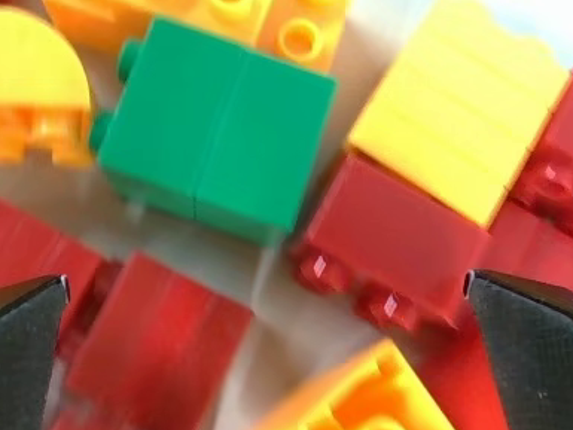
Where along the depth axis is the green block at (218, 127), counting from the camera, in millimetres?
About 112 mm.
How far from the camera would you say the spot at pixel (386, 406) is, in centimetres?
It's roughly 10.3 cm from the lens.
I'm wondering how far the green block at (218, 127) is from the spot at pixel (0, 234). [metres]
It comes to 0.046 m.
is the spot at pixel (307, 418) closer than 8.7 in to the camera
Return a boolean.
True
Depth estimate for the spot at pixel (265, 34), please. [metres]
It's 0.129 m away.
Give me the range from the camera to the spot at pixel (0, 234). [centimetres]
I'd say 10.7 cm.
